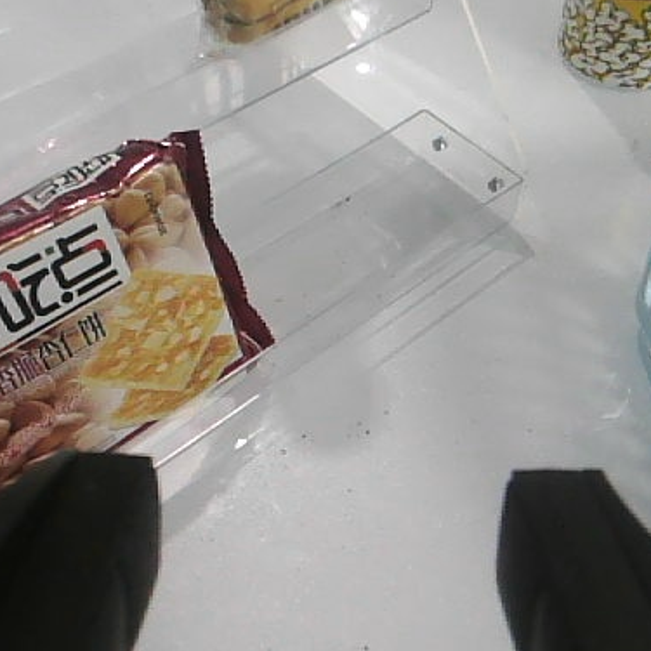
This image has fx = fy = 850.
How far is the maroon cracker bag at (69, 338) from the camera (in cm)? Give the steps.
Actual size ≈ 11.0 cm
Edges: (3, 205), (121, 441)
Apparent size = sqrt((121 - 3)^2 + (441 - 205)^2) = 264 px
Distance from the camera = focal length * actual size / apparent size = 850 * 11.0 / 264 = 35.4 cm
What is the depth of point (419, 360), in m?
0.429
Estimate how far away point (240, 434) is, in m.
0.400
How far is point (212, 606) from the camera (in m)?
0.352
